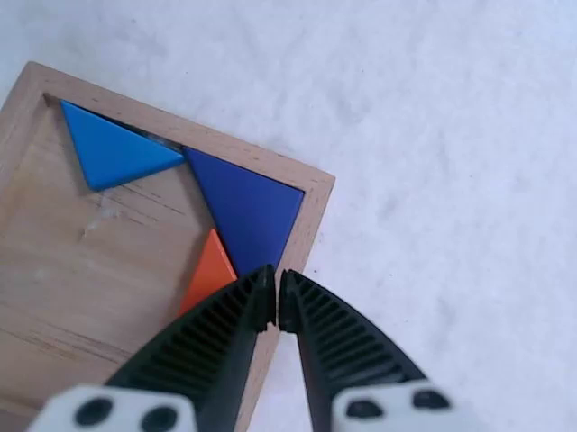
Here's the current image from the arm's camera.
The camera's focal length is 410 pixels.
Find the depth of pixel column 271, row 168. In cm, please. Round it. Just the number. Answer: 15
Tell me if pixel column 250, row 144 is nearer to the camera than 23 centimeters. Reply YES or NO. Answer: YES.
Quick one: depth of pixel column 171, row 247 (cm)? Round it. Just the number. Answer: 15
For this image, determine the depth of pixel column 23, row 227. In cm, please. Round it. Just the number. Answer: 14
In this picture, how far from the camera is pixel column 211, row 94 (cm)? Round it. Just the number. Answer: 16
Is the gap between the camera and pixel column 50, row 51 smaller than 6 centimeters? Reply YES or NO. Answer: NO.
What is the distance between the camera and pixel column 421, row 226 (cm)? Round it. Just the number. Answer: 16
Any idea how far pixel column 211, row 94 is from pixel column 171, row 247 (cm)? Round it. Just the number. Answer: 6
